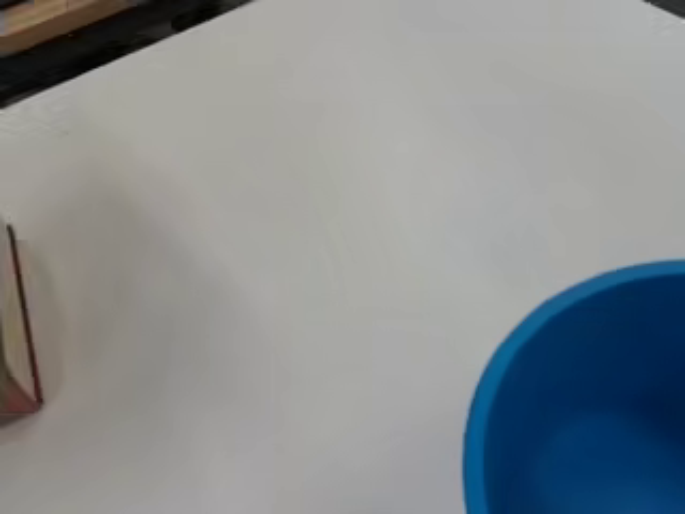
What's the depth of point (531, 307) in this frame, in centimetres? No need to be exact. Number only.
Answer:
36
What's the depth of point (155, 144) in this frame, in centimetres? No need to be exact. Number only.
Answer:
52
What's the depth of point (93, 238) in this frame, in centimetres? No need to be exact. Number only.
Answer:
46
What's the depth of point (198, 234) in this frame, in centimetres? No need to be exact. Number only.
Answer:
44
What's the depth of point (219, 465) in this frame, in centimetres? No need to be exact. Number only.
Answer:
33
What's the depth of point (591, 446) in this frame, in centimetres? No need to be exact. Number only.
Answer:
27
